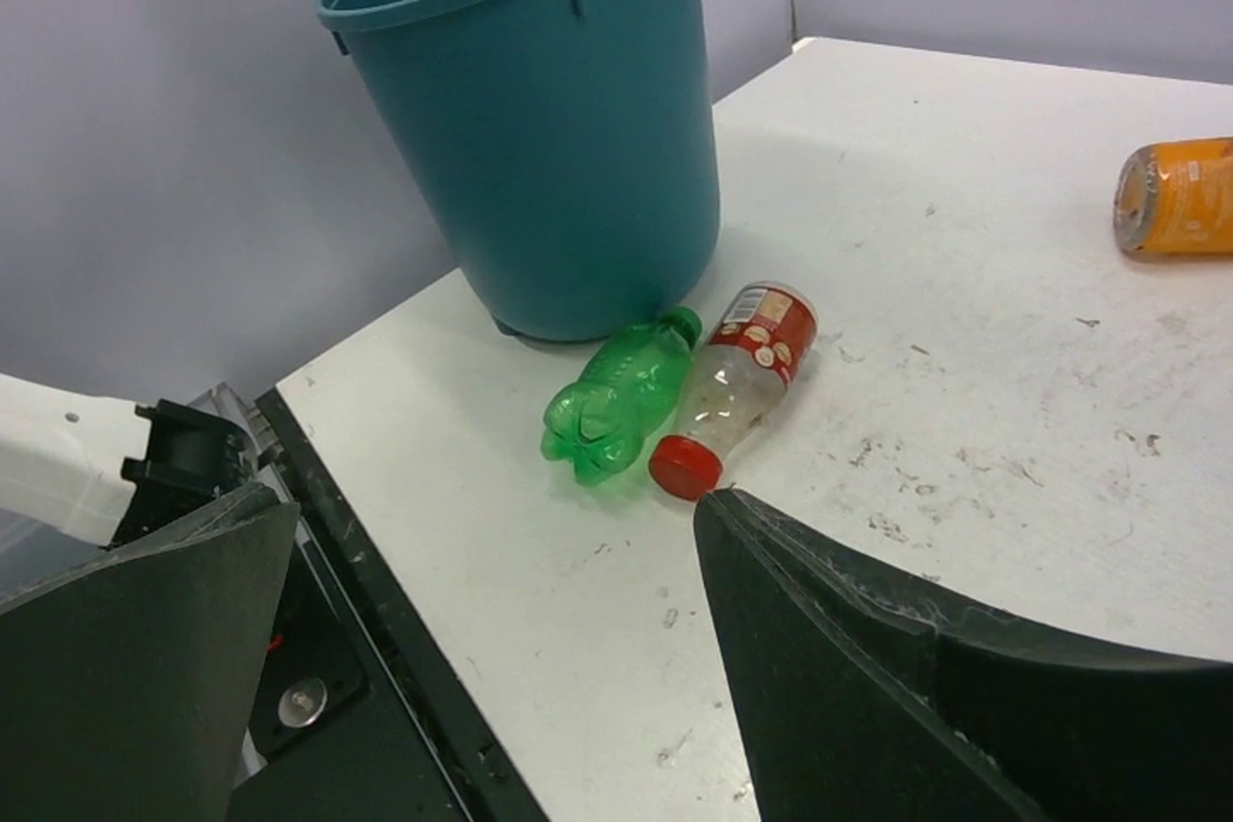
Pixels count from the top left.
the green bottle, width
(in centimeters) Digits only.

5.8

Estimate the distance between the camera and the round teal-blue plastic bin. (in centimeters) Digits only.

40.0

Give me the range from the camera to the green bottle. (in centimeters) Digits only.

43.2

